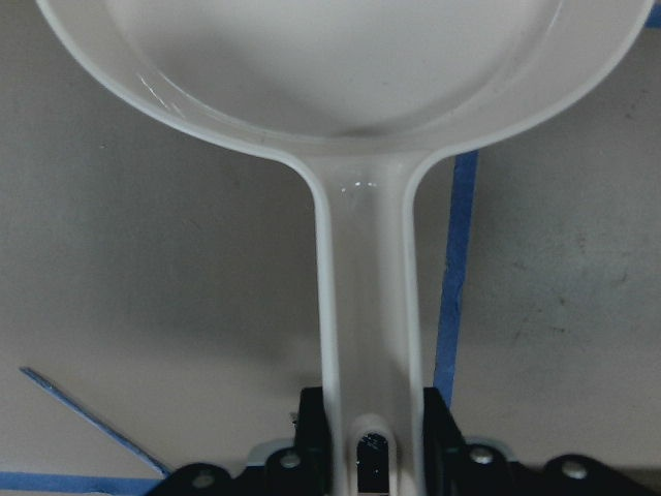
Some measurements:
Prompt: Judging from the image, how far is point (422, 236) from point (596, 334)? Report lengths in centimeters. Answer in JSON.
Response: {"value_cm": 10}

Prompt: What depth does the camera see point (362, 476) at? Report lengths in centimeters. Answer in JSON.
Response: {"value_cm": 14}

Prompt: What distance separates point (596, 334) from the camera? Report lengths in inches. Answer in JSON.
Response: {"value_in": 9}

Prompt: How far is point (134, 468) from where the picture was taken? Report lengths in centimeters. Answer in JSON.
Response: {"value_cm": 24}

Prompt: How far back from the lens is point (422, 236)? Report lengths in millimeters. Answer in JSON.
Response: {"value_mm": 226}

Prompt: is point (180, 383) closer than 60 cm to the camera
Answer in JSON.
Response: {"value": true}

